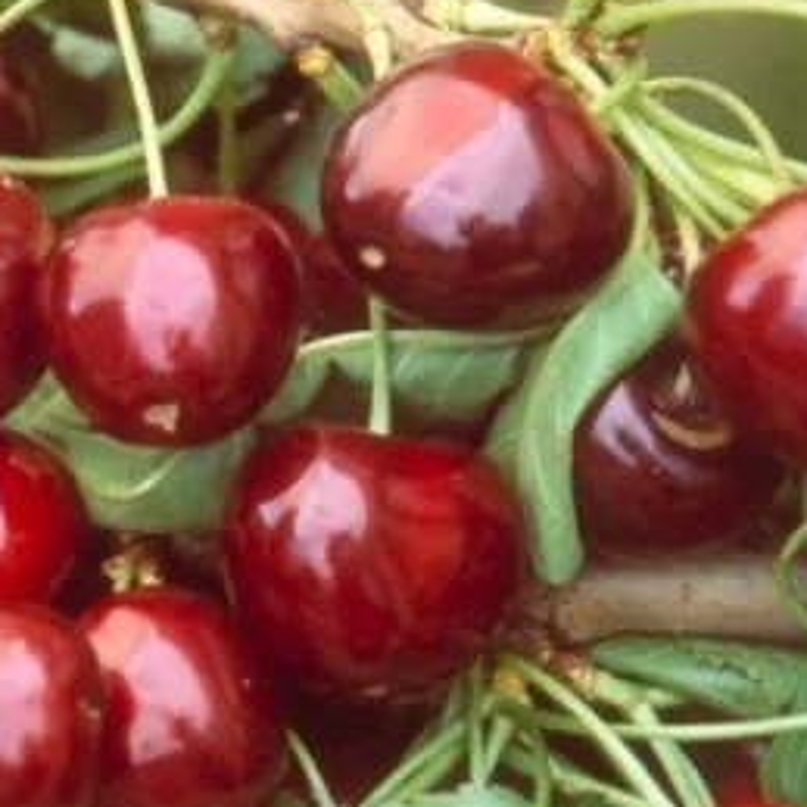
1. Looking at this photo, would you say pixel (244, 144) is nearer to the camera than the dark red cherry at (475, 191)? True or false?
false
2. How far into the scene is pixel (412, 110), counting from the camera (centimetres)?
Looks like 35.5 cm.
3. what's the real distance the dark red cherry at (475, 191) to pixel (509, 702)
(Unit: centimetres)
Looks like 5.1 cm.
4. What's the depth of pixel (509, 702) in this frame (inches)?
Close to 14.9 in.
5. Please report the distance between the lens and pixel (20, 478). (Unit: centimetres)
Approximately 37.8 cm.
